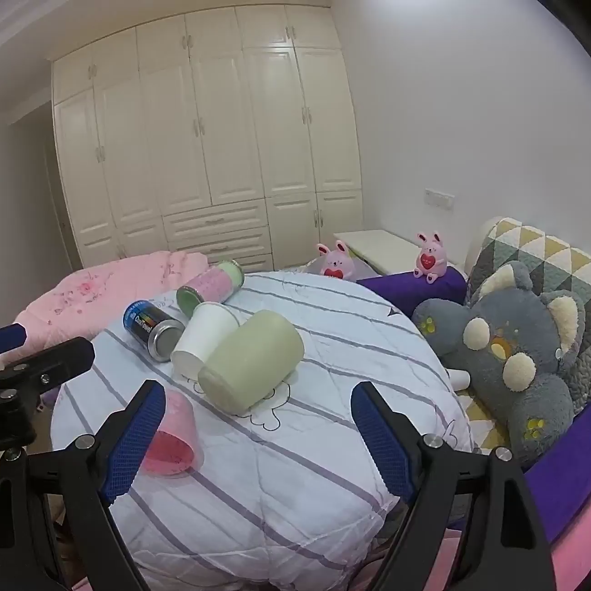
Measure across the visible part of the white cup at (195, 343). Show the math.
Physical span ≈ 10.4 cm
Opposite edges: (175, 369), (225, 306)
Span in pixels = √((225 − 175)² + (369 − 306)²) = 80 px
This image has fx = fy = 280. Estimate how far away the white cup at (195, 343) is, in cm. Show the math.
Depth = focal length × physical span / span in pixels = 280 × 10.4 / 80 = 36.4 cm
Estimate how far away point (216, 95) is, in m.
1.563
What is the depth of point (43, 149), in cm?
236.1
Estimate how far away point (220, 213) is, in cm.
199.5
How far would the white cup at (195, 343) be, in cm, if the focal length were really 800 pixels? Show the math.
Depth = focal length × physical span / span in pixels = 800 × 10.4 / 80 = 104.0 cm
